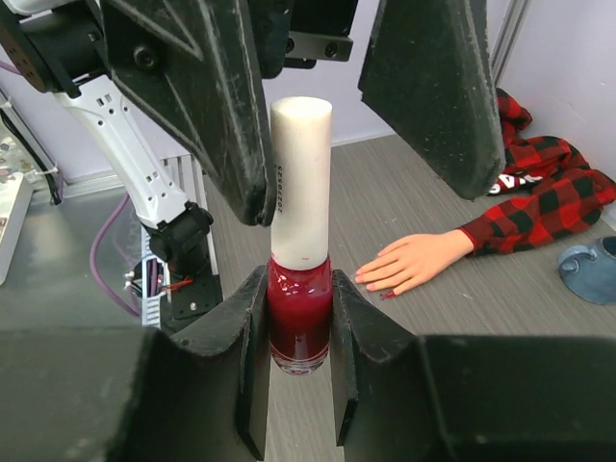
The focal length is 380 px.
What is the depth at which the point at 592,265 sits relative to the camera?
21.86 inches

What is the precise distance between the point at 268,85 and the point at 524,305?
622mm

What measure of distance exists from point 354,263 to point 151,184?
34.3 cm

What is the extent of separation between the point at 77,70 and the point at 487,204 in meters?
0.68

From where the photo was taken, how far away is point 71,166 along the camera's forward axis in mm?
770

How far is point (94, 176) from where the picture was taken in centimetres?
79.2

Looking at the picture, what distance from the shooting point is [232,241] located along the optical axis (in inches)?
26.91

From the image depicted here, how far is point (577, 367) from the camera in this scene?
0.03 meters

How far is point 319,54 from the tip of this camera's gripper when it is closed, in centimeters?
9.0

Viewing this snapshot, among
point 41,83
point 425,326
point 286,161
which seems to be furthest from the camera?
point 425,326

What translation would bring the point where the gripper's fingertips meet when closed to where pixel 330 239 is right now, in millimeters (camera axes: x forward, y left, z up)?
(531, -41, 3)

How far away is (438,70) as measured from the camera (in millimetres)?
111

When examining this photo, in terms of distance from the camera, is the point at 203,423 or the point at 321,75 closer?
the point at 203,423

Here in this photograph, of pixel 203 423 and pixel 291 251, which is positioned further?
pixel 291 251

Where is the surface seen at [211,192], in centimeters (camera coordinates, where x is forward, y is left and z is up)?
(76.7, 20.0, 7.6)

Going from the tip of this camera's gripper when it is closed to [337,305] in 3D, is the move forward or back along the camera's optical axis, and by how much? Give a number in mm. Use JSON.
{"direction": "back", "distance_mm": 43}

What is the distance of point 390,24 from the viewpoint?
126mm

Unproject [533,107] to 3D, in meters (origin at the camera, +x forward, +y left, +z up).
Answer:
(0.826, -0.496, 0.273)

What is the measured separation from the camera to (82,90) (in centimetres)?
39.9

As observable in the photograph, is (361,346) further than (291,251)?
No

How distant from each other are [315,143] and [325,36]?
0.09 metres

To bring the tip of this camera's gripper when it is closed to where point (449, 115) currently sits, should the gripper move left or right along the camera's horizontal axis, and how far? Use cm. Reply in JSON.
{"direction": "right", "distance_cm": 4.4}

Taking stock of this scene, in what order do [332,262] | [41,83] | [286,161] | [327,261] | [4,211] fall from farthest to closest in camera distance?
[4,211], [332,262], [41,83], [327,261], [286,161]

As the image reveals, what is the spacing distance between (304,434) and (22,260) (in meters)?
0.58

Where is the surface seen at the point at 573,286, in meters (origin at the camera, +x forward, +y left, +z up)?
(0.590, -0.417, -0.088)

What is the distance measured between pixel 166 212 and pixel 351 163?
1.417 feet

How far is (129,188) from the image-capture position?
0.49m
